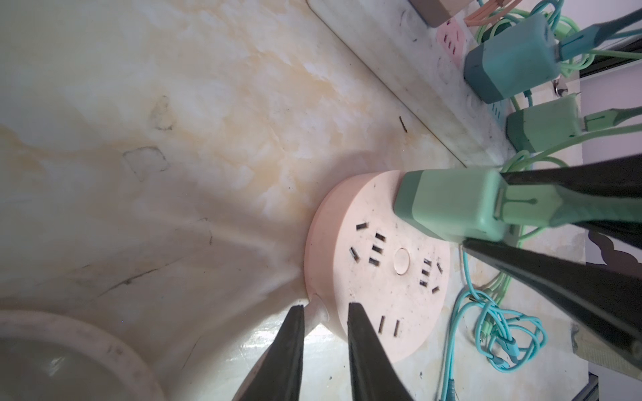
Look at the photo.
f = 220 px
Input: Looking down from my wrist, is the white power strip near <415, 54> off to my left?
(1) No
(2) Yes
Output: (1)
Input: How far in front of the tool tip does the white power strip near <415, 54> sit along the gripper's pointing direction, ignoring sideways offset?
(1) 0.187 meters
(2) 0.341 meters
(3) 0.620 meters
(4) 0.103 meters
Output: (4)
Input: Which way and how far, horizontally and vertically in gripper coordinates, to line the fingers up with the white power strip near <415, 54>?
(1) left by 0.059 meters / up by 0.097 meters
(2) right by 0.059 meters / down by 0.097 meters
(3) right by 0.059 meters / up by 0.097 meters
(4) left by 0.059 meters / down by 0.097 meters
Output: (3)
